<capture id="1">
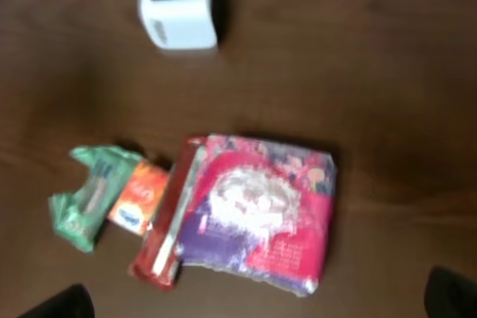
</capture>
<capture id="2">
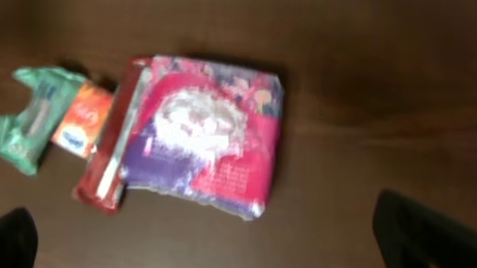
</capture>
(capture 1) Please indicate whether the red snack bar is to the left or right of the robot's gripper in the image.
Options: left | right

left

